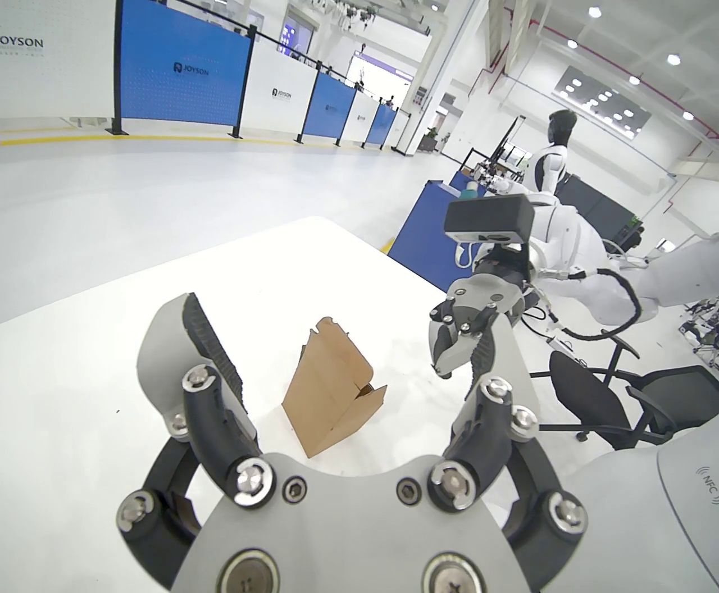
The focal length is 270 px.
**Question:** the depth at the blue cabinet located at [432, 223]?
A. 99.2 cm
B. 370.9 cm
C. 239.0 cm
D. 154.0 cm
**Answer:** D

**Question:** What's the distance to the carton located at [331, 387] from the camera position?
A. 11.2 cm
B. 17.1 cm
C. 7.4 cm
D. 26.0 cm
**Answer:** D

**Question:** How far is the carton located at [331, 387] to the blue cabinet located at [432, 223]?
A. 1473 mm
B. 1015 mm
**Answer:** A

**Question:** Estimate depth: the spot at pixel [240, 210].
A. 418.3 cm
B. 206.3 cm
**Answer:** B

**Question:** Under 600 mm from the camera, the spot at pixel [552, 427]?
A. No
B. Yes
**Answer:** A

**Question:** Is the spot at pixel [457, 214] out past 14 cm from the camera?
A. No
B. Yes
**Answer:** B

